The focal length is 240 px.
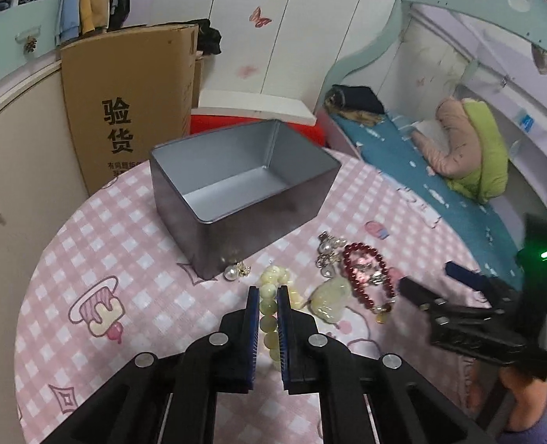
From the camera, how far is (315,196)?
0.22 metres

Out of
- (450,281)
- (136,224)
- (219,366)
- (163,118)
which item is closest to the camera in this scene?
(219,366)

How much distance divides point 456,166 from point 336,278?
4.499 ft

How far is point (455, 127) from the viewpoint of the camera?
107.0 cm

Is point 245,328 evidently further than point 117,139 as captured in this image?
No

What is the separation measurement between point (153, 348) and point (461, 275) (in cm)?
30.6

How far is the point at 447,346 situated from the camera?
12.2cm

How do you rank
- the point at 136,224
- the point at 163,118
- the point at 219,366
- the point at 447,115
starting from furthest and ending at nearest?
the point at 447,115, the point at 163,118, the point at 136,224, the point at 219,366

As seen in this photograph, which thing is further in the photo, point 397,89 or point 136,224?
point 397,89

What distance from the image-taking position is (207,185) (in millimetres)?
250

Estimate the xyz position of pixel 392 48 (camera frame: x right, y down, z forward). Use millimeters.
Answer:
(797, -1179, 1158)

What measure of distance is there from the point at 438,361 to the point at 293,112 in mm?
1315

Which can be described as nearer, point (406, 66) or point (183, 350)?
point (183, 350)

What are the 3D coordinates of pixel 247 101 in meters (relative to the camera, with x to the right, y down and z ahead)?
(-0.142, -0.676, 1.228)

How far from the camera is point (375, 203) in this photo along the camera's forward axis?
30.2 centimetres

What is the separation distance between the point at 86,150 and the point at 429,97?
2236 millimetres

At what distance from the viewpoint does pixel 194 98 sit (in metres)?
1.03

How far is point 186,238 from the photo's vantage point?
0.16 meters

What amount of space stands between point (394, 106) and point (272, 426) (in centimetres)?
197.4

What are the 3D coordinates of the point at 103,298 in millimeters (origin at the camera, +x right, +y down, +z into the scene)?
(-132, 58, 146)

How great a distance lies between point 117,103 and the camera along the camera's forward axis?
60.0cm

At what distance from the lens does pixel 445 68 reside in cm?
123.4

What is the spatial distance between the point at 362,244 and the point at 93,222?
0.27 m
